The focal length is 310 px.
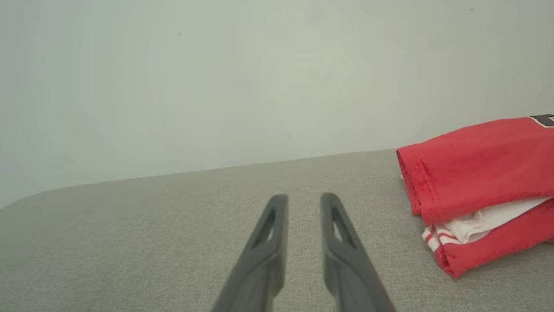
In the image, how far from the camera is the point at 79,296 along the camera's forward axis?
0.985 ft

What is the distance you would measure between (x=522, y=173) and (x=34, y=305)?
1.536 ft

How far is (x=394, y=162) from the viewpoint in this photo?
0.432m

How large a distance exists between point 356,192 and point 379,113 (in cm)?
33.0

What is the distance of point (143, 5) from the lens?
682 millimetres

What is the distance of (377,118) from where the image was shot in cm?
64.5

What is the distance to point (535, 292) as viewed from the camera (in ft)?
0.635

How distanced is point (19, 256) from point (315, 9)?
595 millimetres

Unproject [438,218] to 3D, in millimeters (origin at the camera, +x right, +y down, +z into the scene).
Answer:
(137, 52, 246)

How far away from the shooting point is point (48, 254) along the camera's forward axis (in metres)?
0.385

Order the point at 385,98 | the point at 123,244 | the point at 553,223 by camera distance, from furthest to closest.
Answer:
the point at 385,98
the point at 123,244
the point at 553,223

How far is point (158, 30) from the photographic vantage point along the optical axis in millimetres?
691

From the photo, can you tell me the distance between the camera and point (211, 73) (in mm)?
694

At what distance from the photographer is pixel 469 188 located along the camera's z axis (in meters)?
0.251

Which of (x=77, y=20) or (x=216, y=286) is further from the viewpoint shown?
(x=77, y=20)

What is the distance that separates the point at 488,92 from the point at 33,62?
0.983 metres

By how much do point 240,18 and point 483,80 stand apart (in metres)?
0.486

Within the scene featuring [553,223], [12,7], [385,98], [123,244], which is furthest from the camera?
[12,7]

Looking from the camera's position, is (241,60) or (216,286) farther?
(241,60)

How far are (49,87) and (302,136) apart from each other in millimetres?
595

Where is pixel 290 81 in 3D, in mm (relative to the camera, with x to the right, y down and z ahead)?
(30, -151, 663)

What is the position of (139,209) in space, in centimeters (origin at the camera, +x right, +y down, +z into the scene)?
(-18.8, 7.4, 44.5)
